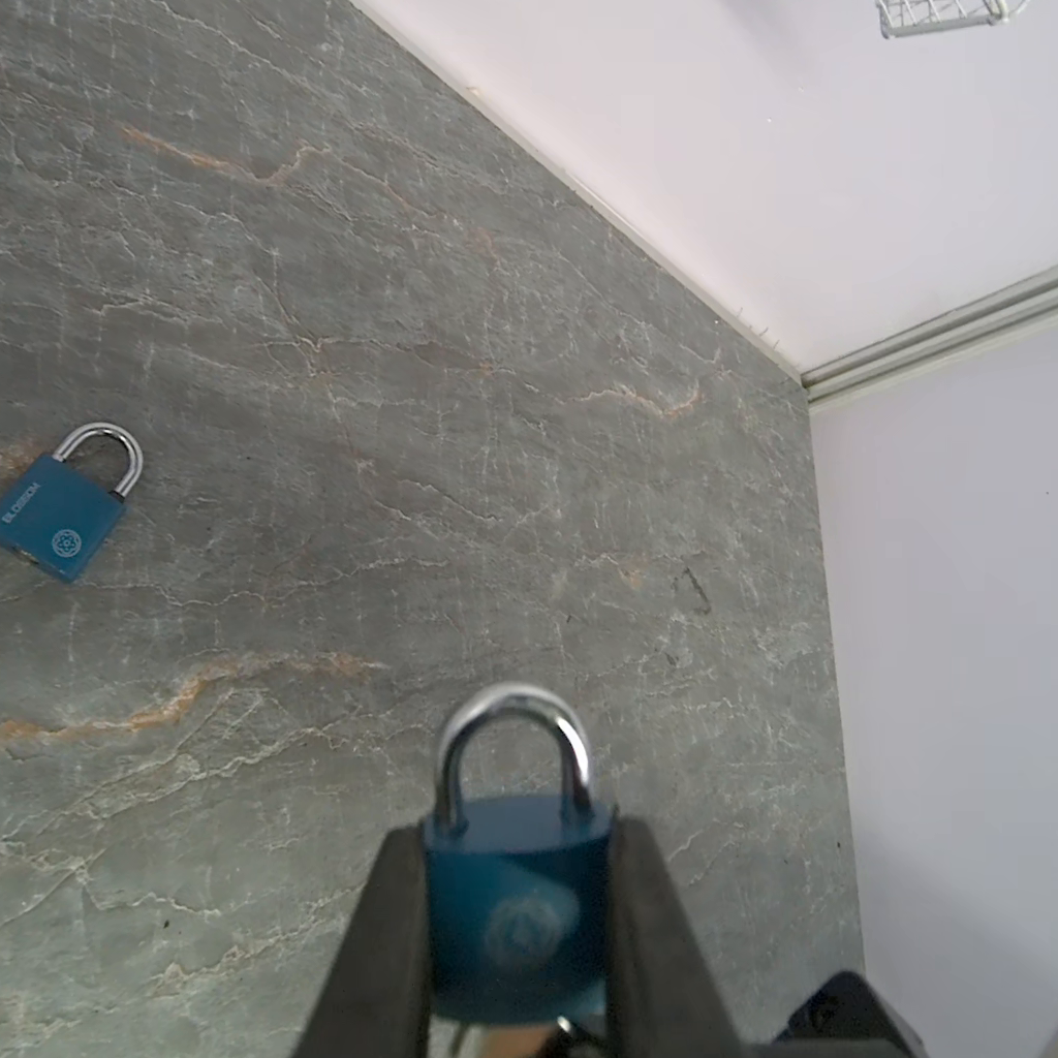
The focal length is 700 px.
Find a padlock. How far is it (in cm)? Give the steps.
Position in the image: (520, 847)
Edge pixels: (426, 853), (607, 853)
Apparent size = 607 − 426 = 181 px
Real size ≈ 2.2 cm
Distance from the camera = focal length × real size ÷ apparent size = 700 × 2.2 ÷ 181 = 8.5 cm
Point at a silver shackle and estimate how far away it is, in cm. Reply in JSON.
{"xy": [505, 701], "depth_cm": 8.8}
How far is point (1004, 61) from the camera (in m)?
0.52
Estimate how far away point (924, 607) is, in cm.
67.2
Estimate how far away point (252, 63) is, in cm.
41.2
